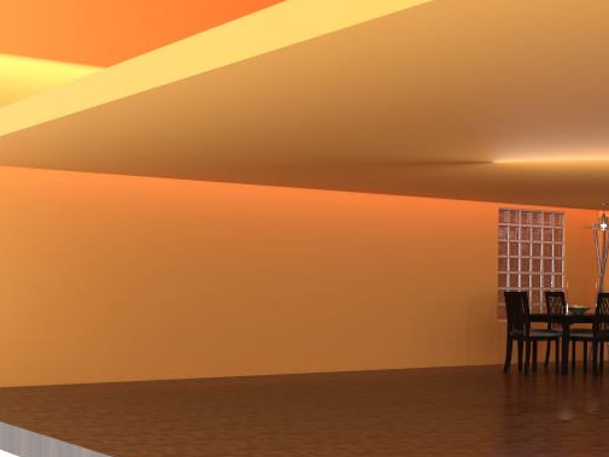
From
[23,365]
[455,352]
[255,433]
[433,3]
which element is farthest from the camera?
[455,352]

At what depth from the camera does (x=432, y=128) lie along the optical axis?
19.7 ft

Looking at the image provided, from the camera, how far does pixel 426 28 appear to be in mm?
3712

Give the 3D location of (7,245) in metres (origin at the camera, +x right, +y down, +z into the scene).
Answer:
(-2.37, 0.14, 8.50)

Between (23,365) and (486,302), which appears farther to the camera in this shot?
(486,302)

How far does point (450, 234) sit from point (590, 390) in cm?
295

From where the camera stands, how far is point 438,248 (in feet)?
36.8

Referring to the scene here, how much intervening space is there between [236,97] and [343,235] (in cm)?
551

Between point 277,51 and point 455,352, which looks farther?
point 455,352

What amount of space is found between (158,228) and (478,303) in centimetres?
393

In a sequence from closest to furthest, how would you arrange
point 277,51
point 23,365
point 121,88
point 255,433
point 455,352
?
point 277,51, point 121,88, point 255,433, point 23,365, point 455,352

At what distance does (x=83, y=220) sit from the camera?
8898 millimetres

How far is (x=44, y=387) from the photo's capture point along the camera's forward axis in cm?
843

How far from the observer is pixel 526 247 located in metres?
12.0

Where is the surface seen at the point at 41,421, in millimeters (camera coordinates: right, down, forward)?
(-1582, 1160, 6345)

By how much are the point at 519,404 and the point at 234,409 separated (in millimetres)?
2068

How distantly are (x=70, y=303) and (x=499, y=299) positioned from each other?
503 cm

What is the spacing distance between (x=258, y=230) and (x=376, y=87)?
5.21 meters

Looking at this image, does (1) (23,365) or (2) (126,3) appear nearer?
(1) (23,365)

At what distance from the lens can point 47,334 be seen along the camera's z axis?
28.4 ft

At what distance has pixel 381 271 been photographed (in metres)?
10.8

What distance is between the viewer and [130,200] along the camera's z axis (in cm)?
916

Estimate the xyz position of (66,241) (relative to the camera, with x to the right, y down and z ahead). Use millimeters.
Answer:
(-1961, 111, 8799)
